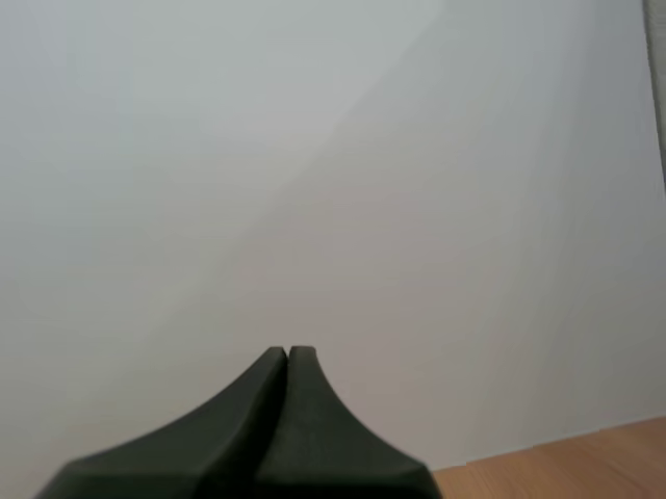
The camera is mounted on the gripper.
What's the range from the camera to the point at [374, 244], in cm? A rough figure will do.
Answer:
The depth is 41 cm.
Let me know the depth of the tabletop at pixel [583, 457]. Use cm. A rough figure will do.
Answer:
41 cm, roughly.
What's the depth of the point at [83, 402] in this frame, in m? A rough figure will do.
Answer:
0.39 m or so.
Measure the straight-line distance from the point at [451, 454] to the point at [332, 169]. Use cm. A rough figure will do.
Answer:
My estimate is 33 cm.
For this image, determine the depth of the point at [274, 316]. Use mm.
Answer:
About 403 mm.
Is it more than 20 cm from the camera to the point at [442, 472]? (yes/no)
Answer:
yes
